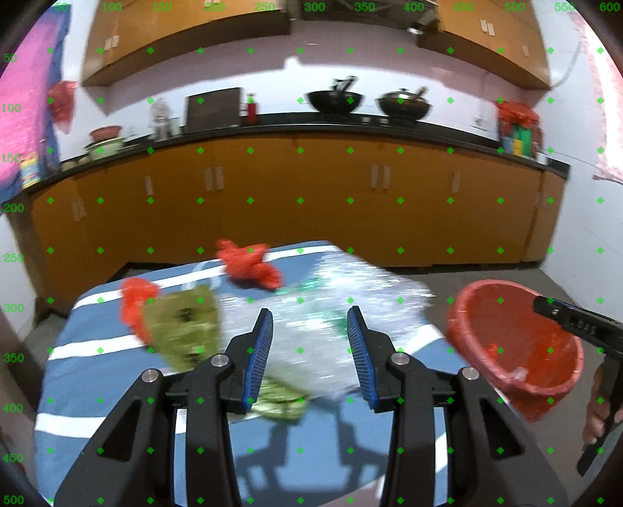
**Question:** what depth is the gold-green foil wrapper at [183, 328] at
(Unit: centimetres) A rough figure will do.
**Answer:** The gold-green foil wrapper at [183, 328] appears at a camera distance of 16 cm.

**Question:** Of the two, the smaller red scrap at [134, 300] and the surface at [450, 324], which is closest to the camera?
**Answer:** Comparing how far the smaller red scrap at [134, 300] and the surface at [450, 324] are from the camera, the nearer is the smaller red scrap at [134, 300].

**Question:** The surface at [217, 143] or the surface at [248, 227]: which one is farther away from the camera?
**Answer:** Given the surface at [217, 143] and the surface at [248, 227], the farther one from the lens is the surface at [248, 227].

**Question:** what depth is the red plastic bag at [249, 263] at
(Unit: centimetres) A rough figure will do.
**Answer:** The camera sees the red plastic bag at [249, 263] at a depth of 35 cm.

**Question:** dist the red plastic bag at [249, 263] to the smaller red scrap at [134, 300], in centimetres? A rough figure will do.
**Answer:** Between the red plastic bag at [249, 263] and the smaller red scrap at [134, 300], the distance is 18 cm.

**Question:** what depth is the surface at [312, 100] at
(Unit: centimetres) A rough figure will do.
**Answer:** The camera is separated from the surface at [312, 100] by 107 cm.

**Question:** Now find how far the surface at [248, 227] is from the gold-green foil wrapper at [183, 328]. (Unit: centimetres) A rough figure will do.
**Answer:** Taking depth into account, the gold-green foil wrapper at [183, 328] and the surface at [248, 227] are 104 cm apart.

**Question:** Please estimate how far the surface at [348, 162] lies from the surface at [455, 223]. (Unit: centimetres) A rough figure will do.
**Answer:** The distance of the surface at [348, 162] from the surface at [455, 223] is about 67 cm.

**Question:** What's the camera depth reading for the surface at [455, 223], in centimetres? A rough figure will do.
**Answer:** The surface at [455, 223] appears at a camera distance of 113 cm.

